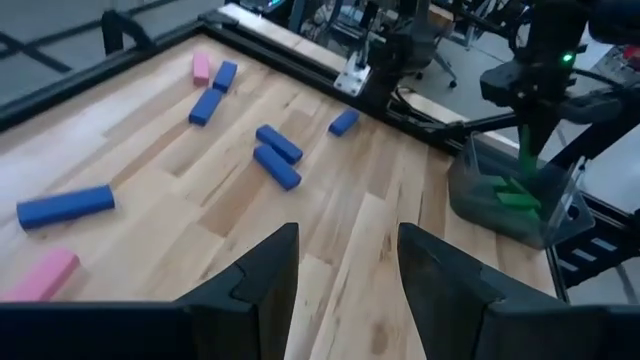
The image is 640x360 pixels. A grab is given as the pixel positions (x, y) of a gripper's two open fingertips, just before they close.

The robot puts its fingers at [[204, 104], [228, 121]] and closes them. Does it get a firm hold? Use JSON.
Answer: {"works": false, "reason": "finger_hits_object"}

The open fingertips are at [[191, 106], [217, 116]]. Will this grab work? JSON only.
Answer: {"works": true}

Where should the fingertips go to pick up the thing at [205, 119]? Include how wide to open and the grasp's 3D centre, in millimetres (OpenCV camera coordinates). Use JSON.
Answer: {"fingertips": [[191, 103], [221, 113]], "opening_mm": 47, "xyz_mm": [-175, -113, 491]}

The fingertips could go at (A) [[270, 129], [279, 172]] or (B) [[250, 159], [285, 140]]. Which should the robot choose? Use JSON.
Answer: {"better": "B", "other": "finger_hits_object"}

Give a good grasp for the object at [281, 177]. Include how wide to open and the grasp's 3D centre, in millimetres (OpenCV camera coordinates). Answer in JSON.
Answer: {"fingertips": [[252, 132], [297, 167]], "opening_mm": 89, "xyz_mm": [-70, -49, 479]}

